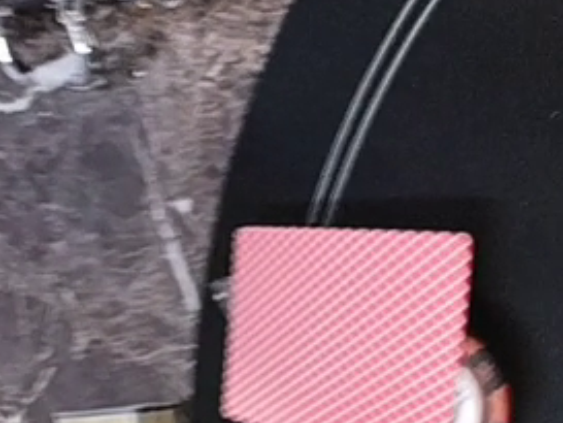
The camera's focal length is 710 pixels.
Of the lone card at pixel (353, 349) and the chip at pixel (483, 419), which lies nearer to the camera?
The chip

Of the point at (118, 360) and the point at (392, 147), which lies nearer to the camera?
The point at (392, 147)

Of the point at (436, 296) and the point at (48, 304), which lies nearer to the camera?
The point at (436, 296)

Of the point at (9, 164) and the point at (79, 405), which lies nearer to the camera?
The point at (79, 405)

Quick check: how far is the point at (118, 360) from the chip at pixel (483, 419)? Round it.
19cm

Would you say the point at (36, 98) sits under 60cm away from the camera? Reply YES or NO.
YES

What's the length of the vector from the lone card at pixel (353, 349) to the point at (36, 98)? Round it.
26cm

